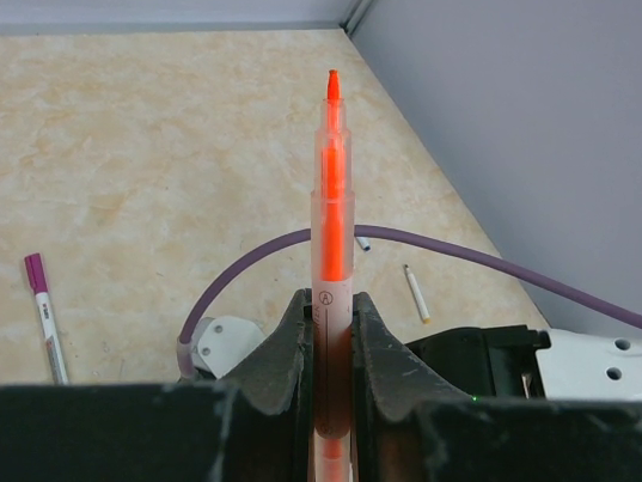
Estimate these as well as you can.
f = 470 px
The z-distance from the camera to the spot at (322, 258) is 10.7 cm.
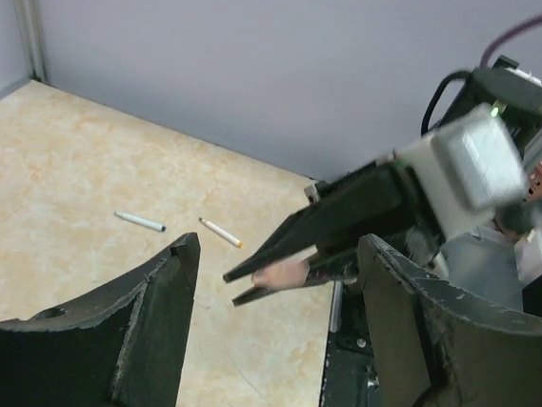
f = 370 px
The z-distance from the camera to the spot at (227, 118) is 80.2 cm.
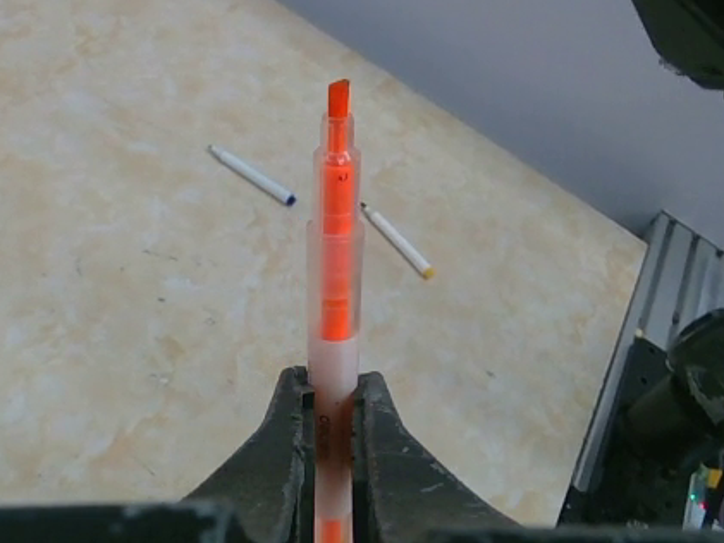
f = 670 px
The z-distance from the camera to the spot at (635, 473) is 49.4 cm.
